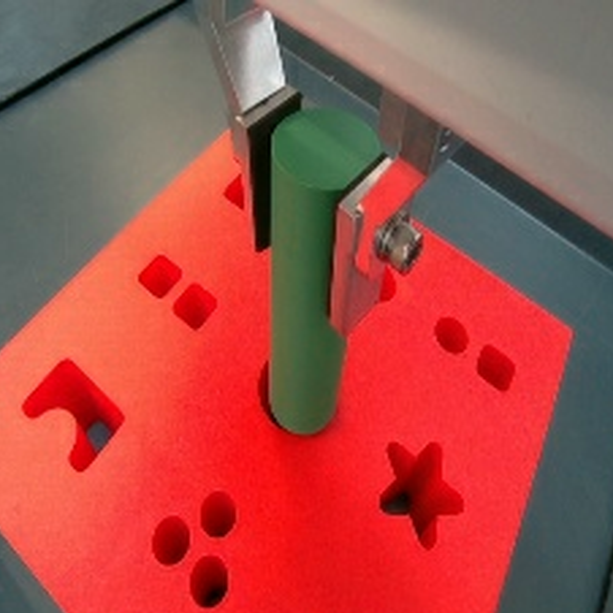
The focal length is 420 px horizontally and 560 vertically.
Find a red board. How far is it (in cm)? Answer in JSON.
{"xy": [204, 546], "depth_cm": 17.0}
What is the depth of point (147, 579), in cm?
16.3
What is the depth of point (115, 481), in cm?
17.8
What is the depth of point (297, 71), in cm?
40.1
